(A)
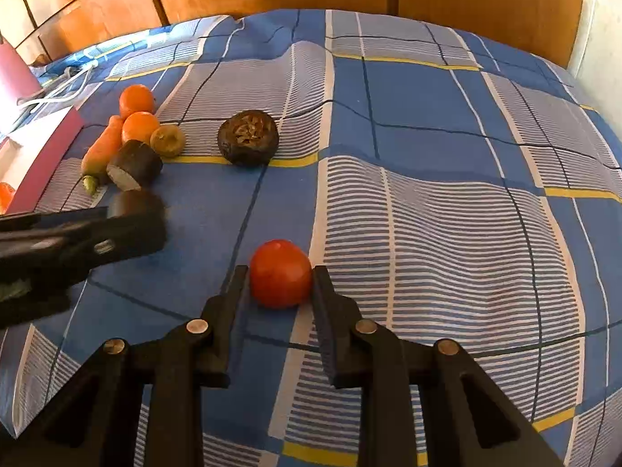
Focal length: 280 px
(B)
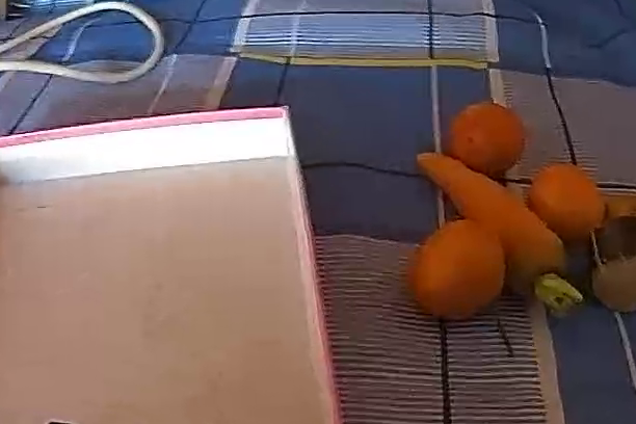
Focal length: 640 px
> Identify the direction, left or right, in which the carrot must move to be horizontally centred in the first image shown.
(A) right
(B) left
(A)
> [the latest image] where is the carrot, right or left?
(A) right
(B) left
(A)
